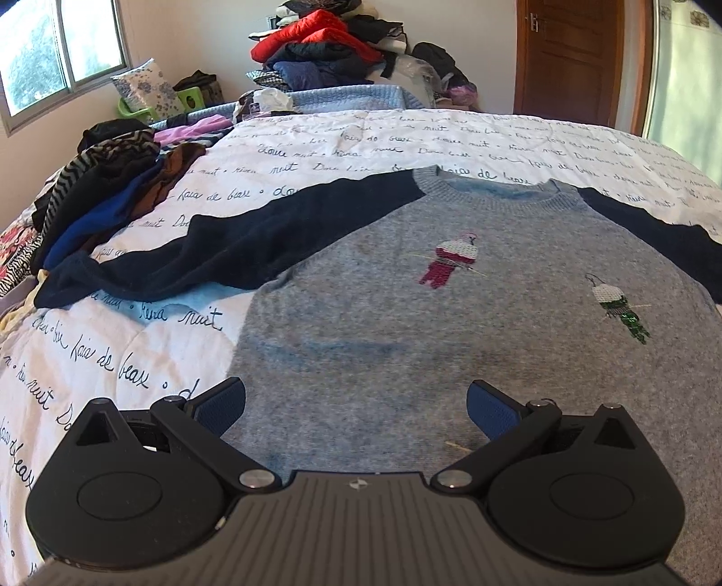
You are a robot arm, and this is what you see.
The distance from the camera to the surface at (127, 74) is 55 inches.
The 3D distance between the surface at (190, 74) and the surface at (621, 352) comes to 123 inches.
The surface at (430, 296) and the surface at (145, 244) sit about 13 inches from each other.
Looking through the camera, the surface at (469, 167) is about 16 inches away.
Of the two, the surface at (190, 74) and the surface at (621, 352), the one nearest the camera is the surface at (621, 352).
The distance from the camera to the surface at (145, 244) comes out to 14 inches.
Seen from the camera, the surface at (430, 296) lies at a depth of 10 inches.
